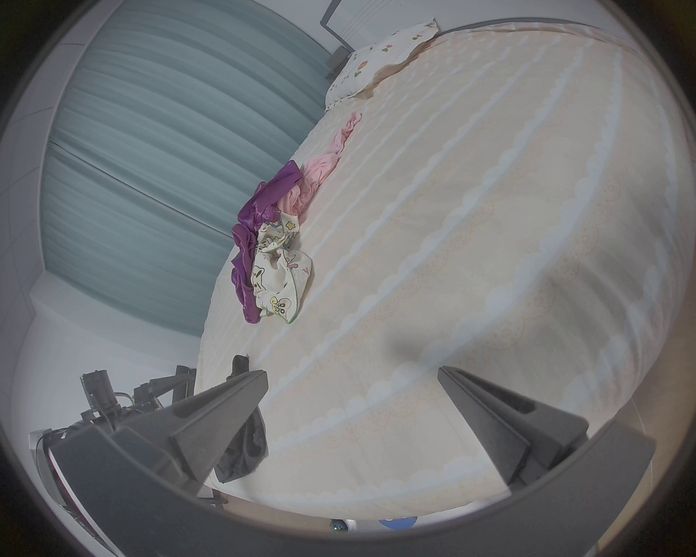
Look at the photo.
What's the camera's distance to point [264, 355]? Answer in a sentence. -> The distance from the camera to point [264, 355] is 304 mm.
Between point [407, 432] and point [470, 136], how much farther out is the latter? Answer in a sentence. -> Point [470, 136] is farther from the camera than point [407, 432] by 50 mm.
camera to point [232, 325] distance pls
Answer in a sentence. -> The photo places point [232, 325] at a depth of 528 mm.
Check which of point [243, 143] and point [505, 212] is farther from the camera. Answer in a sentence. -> Between point [243, 143] and point [505, 212], the more distant from the lens is point [243, 143].
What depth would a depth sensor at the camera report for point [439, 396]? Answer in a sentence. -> Point [439, 396] lies at roughly 107 mm from the camera.
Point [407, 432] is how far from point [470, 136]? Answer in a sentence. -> Point [470, 136] and point [407, 432] sit about 295 mm from each other.
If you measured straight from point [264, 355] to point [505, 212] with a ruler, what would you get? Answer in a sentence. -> A straight line from point [264, 355] to point [505, 212] would be 379 mm long.
